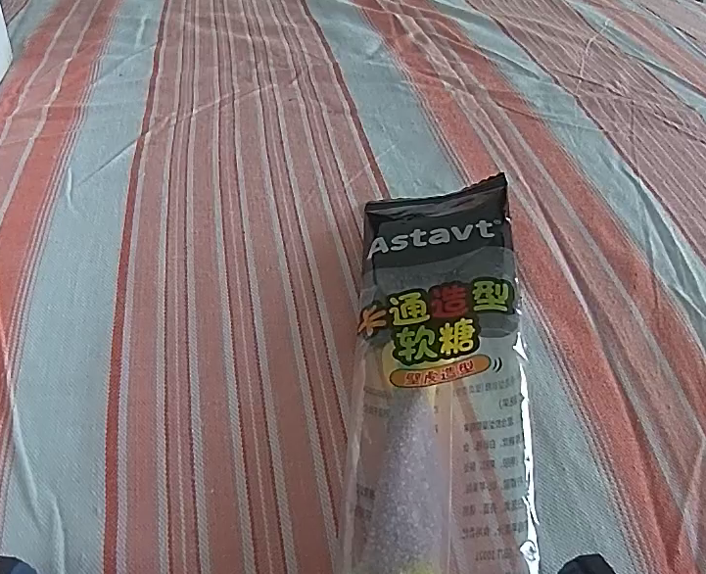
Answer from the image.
The real-world distance between the point at [701, 354] and the point at [364, 70] is approximately 0.184m.
The real-world distance between the point at [515, 513] and the point at [144, 378] is approximately 0.089m.
The real-world distance between the point at [606, 400] and the point at [638, 569] is approximately 0.045m.
As far as I can tell, the point at [606, 400] is 0.142m from the camera.
